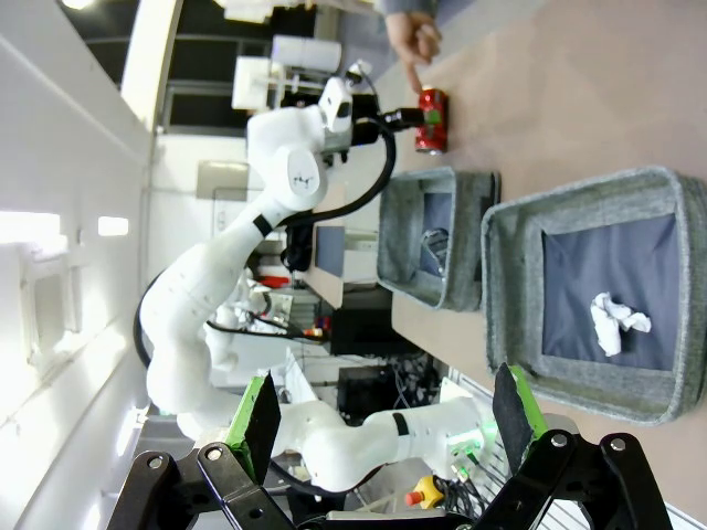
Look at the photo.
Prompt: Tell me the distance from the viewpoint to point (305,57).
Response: 4665 millimetres.

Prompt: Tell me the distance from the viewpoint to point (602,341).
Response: 355 millimetres.

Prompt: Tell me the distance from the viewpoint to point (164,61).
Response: 4397 millimetres.

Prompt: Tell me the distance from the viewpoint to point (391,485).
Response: 2681 millimetres.

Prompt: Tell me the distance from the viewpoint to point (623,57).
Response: 339 millimetres.

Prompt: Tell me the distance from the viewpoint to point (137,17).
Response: 3989 millimetres.

